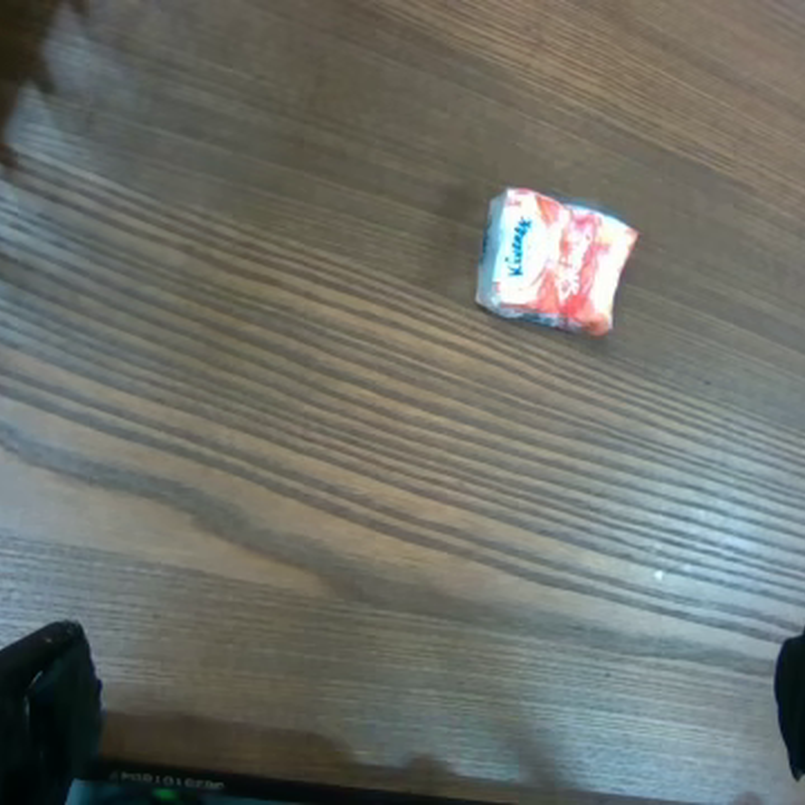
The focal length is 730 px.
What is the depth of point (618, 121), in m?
0.38
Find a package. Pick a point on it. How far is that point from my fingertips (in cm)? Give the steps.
Where the fingertips would meet: at (440, 661), depth ≈ 9.5 cm
Package: at (560, 244), depth ≈ 33.5 cm
Forward = object depth - fingertip depth = 33.5 - 9.5 = 24.0 cm
Right of the fingertips ≈ 5.3 cm
Down from the fingertips ≈ -10.7 cm
Distance = √(forward² + right² + down²) = √(24.0² + 5.3² + (-10.7)²) = 26.8 cm
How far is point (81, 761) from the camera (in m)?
0.09
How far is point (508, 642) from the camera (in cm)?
36.0
